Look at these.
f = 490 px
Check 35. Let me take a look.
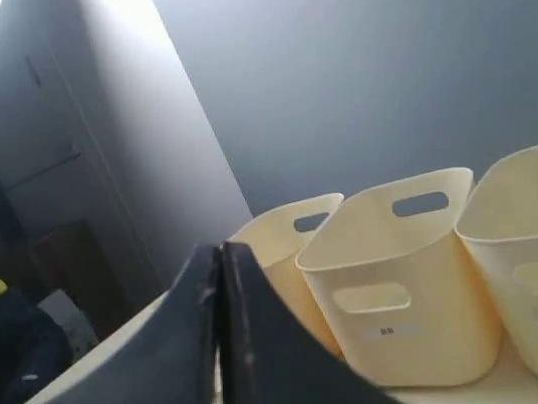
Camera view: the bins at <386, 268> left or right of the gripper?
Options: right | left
right

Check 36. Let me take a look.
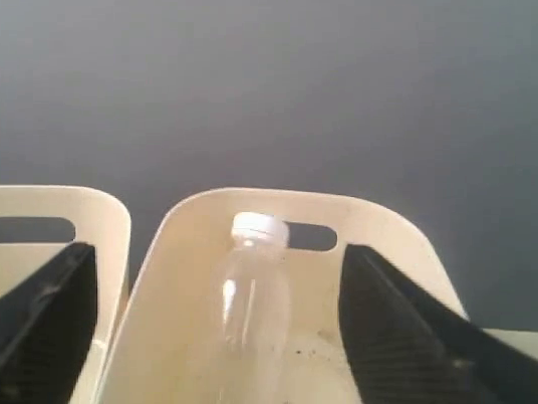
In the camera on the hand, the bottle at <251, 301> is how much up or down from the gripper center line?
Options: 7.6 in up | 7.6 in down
7.6 in down

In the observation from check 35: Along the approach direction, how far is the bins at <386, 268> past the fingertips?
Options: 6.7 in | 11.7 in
11.7 in

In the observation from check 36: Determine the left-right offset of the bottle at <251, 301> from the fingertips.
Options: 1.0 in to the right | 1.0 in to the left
1.0 in to the right

